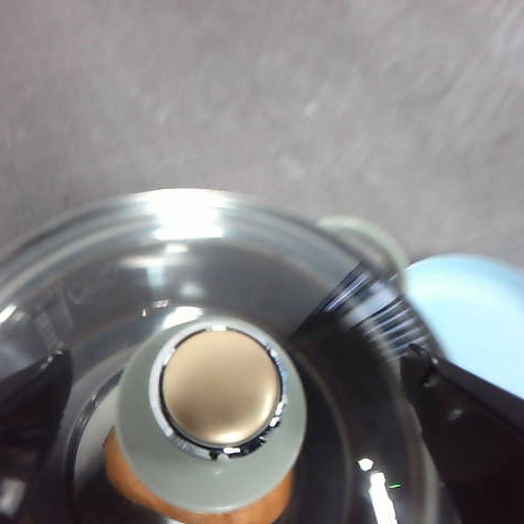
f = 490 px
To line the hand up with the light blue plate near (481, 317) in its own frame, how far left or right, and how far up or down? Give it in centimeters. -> Right: 20.2 cm, then down: 11.7 cm.
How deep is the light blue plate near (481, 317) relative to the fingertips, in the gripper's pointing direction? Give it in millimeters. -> 269 mm.
